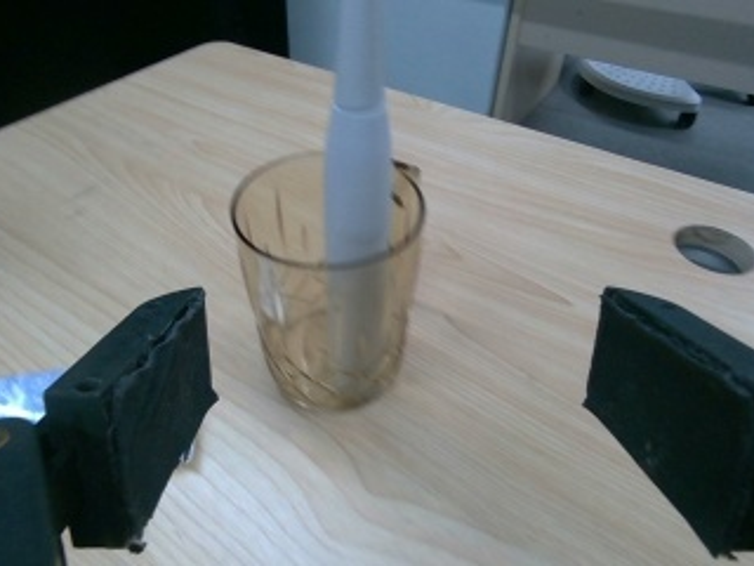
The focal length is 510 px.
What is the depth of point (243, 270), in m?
0.207
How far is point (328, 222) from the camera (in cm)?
18.5
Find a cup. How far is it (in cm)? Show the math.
Pixel: (333, 340)
Edge pixels: (246, 279), (415, 279)
Size in pixels = 415 − 246 = 169 px
Physical size ≈ 6.8 cm
Depth = focal length × physical size / size in pixels = 510 × 6.8 / 169 = 20.5 cm
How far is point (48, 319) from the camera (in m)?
0.295
